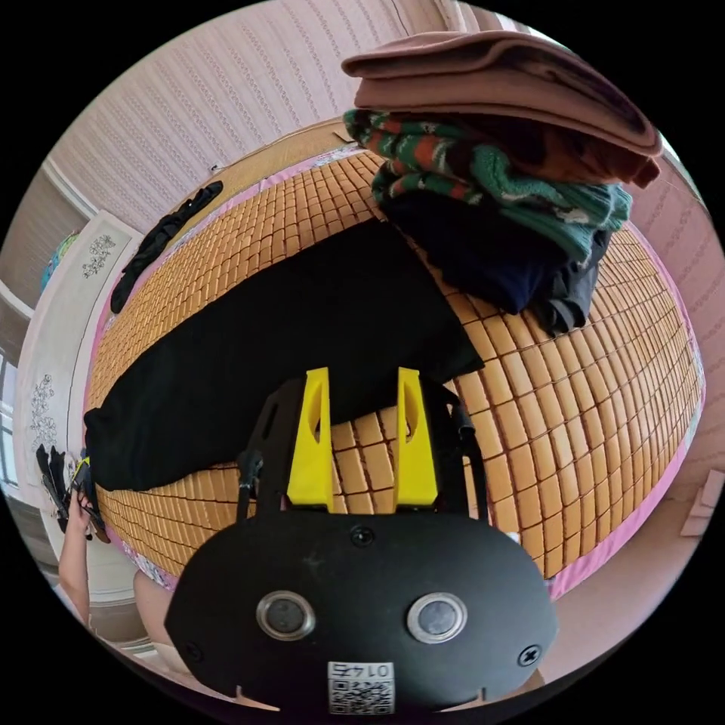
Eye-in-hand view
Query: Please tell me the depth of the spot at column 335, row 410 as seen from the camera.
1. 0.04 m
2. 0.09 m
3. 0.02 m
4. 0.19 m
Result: 4
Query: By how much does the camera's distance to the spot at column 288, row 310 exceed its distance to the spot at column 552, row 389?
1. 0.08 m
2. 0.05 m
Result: 1
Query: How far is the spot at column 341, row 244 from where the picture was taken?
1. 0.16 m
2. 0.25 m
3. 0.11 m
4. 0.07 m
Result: 2
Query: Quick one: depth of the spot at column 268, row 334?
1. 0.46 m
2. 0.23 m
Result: 2
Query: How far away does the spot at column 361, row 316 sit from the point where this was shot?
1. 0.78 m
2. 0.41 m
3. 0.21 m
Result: 3
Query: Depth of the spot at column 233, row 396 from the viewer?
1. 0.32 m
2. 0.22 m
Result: 2
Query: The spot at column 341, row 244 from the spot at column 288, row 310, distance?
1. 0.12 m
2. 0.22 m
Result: 1
